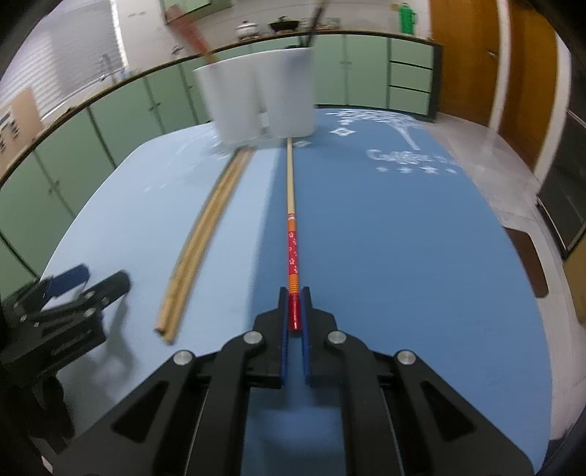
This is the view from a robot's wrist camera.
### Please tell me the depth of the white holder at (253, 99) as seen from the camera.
247 mm.

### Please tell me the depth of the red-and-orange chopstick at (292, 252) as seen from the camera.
147 mm.

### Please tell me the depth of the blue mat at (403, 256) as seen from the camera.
143 mm.

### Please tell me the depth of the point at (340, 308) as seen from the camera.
125 mm.

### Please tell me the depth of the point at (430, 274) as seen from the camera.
130 mm.

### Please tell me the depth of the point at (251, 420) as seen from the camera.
87 mm.

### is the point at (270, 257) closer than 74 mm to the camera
No.

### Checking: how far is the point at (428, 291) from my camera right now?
123 mm.

